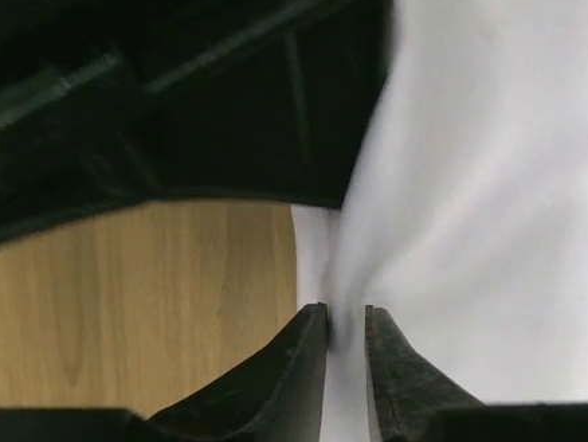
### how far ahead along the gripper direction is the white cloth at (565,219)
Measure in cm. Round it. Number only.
4

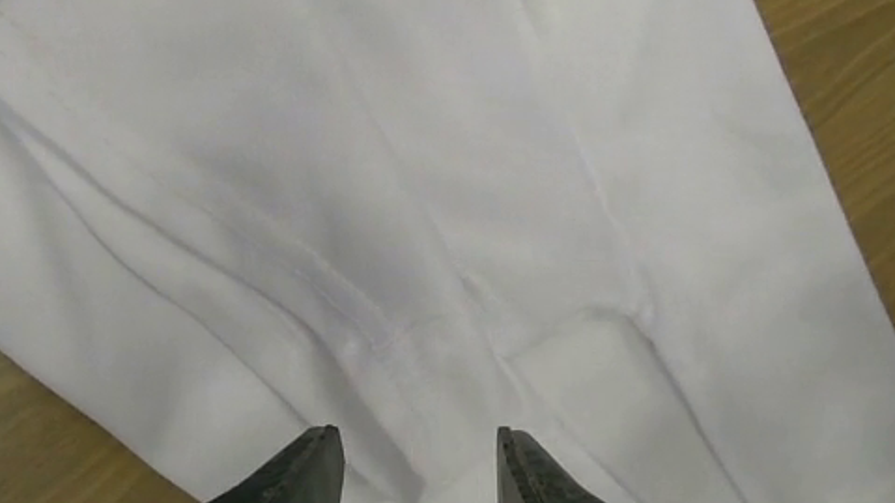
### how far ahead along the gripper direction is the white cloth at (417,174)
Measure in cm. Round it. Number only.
9

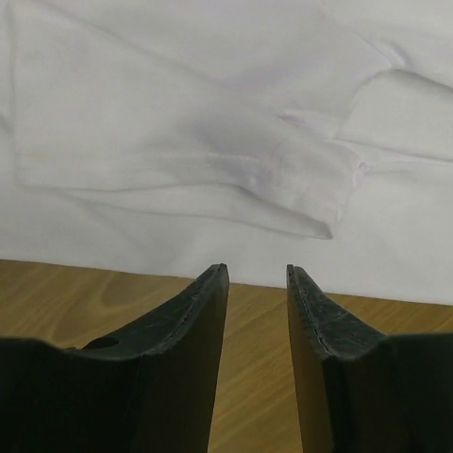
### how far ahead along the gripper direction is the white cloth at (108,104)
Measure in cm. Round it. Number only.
8

